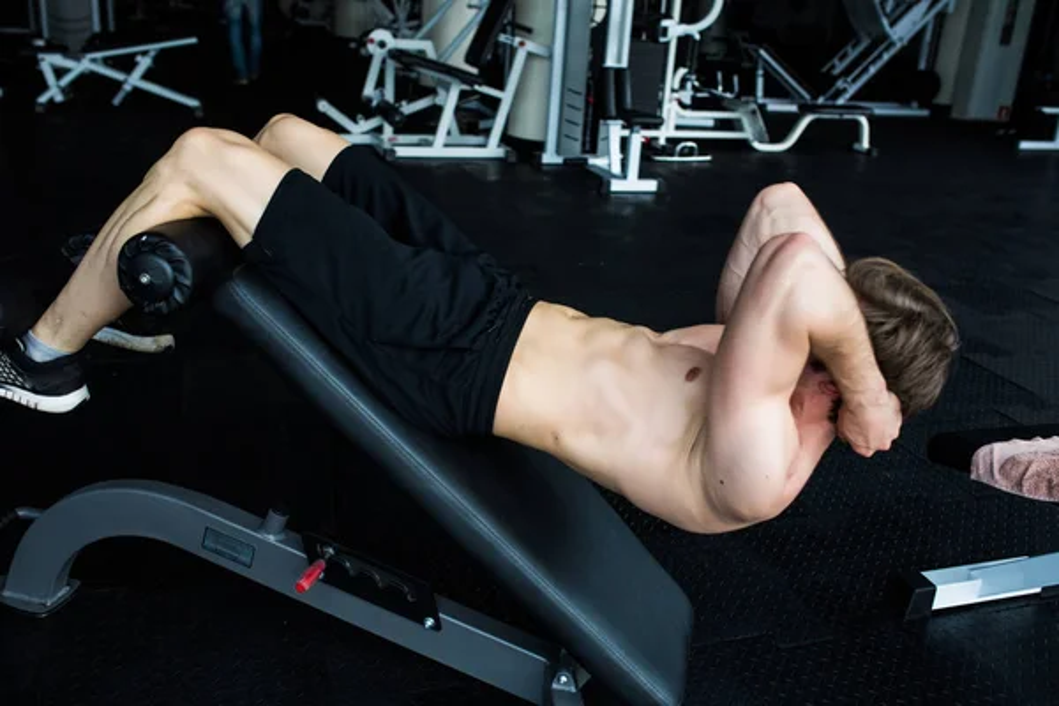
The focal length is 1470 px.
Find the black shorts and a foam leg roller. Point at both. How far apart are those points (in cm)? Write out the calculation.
Black shorts: at (396, 292), depth: about 217.3 cm
Foam leg roller: at (175, 263), depth: about 206.8 cm
Gap in the image plane: about 30.4 cm
Depth gap = 217.3 - 206.8 = 10.5 cm
Total distance = sqrt(gap in the image plane^2 + depth gap^2) = sqrt(30.4^2 + 10.5^2) = 32.2 cm
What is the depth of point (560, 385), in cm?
219.5
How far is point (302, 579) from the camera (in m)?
2.244
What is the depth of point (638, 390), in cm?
216.3
